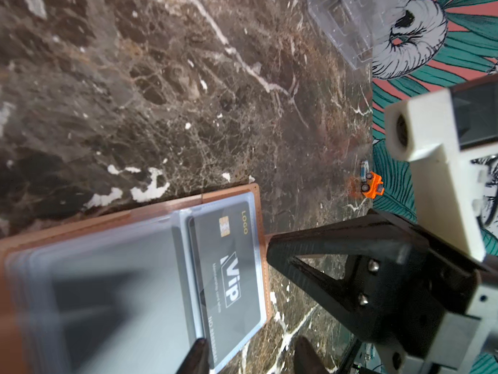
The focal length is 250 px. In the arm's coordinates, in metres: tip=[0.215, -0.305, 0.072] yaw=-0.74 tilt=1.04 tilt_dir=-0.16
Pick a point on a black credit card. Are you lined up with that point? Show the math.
Black credit card: pixel (223, 246)
Spot straight below the gripper: (167, 319)
Gap right in the image ≈ 0.038 m
Gap up in the image ≈ 0.031 m
Image right, in the arm's axes = (cos(yaw), sin(yaw)) = (cos(-0.74), sin(-0.74)) = (0.738, -0.674)
Image up, in the arm's axes = (-sin(yaw), cos(yaw)) = (0.674, 0.738)
Move = gap right * image right + gap up * image up = 0.038 * (0.738, -0.674) + 0.031 * (0.674, 0.738) = (0.049, -0.003) m
Target = tip + move = (0.215, -0.305) + (0.049, -0.003) = (0.264, -0.308) m
Distance to move = sqrt(0.049^2 + (-0.003)^2) = 0.049 m
Lined up (within 0.02 m)? 0.049 >= 0.02, so no
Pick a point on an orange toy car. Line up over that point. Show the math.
Orange toy car: pixel (372, 188)
Spot straight below the gripper: (167, 319)
Gap right in the image ≈ 0.434 m
Gap up in the image ≈ 0.096 m
Image right, in the arm's axes = (cos(yaw), sin(yaw)) = (cos(-0.74), sin(-0.74)) = (0.738, -0.674)
Image up, in the arm's axes = (-sin(yaw), cos(yaw)) = (0.674, 0.738)
Move = gap right * image right + gap up * image up = 0.434 * (0.738, -0.674) + 0.096 * (0.674, 0.738) = (0.385, -0.222) m
Target = tip + move = (0.215, -0.305) + (0.385, -0.222) = (0.600, -0.527) m
Distance to move = sqrt(0.385^2 + (-0.222)^2) = 0.444 m
Lined up before moving (within 0.02 m)? 0.444 >= 0.02, so no
